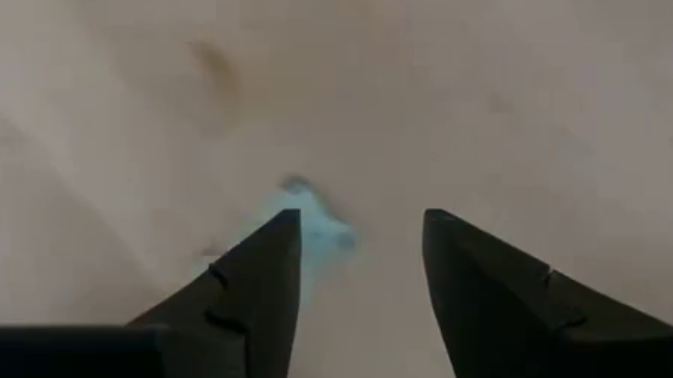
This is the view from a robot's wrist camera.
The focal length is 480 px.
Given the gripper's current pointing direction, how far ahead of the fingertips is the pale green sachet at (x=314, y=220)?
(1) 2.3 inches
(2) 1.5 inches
1
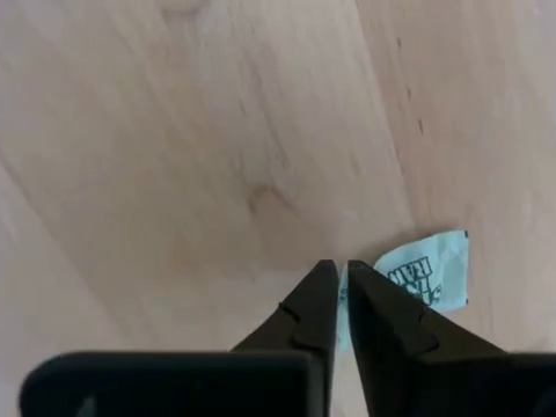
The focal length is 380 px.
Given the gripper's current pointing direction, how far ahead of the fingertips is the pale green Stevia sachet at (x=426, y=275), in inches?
0.4 inches.
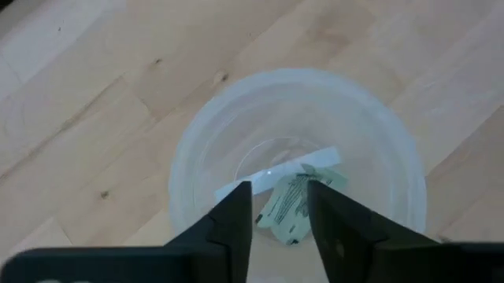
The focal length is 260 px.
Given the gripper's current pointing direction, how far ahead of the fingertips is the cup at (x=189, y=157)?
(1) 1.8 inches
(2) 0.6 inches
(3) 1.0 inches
2
